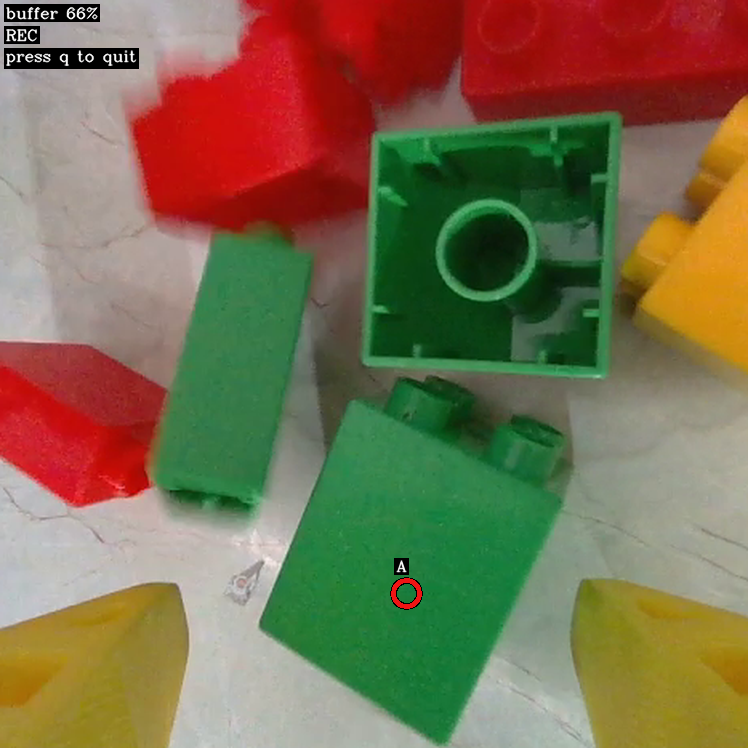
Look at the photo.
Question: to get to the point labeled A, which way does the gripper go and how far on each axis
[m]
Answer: right by 0.004 metres, up by 0.009 metres and back by 0.004 metres

